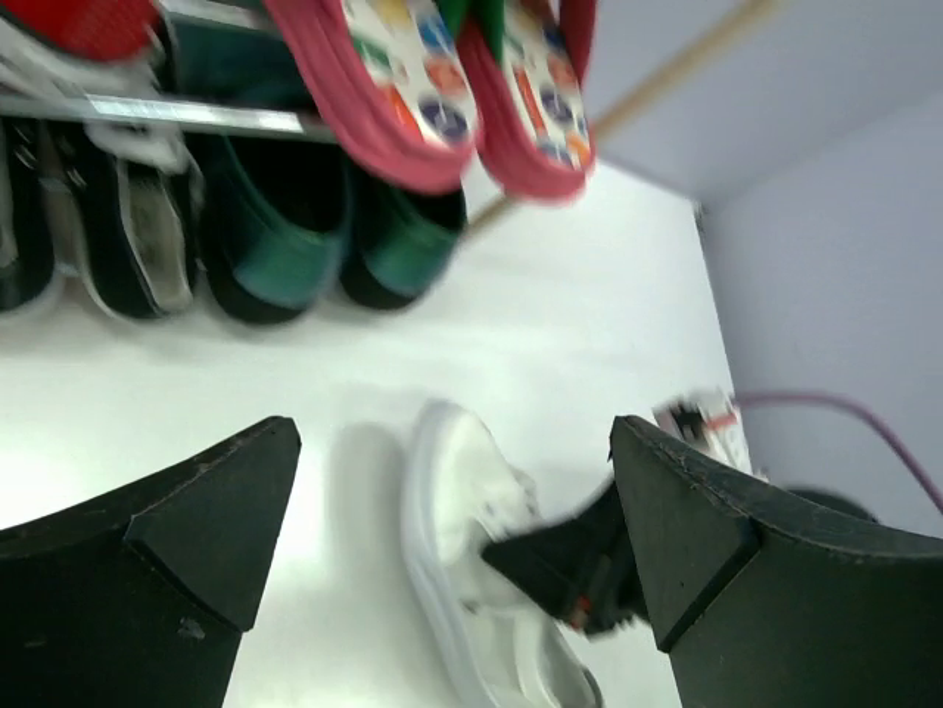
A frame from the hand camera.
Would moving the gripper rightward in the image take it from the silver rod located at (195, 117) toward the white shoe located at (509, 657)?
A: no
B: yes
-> B: yes
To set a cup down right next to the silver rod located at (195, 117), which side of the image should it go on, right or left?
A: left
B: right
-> A: left
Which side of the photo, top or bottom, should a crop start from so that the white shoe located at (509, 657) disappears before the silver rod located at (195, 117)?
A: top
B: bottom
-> B: bottom
